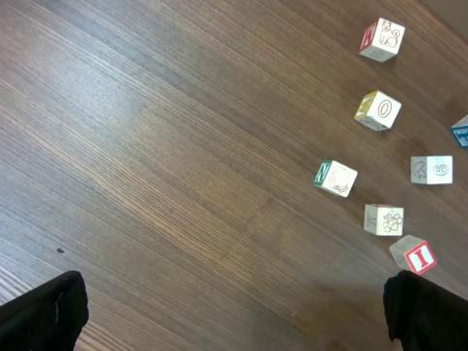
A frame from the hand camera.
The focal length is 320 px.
With scissors working down from the picture's top, which of the pale block @ (x=430, y=167) or the wooden cube @ (x=382, y=39) do they reach first?
a: the wooden cube
b: the pale block
a
Sweeping upward from the bottom border of the picture, would the pale block @ (x=430, y=167) be reached before the wooden cube @ (x=382, y=39)?
a: no
b: yes
b
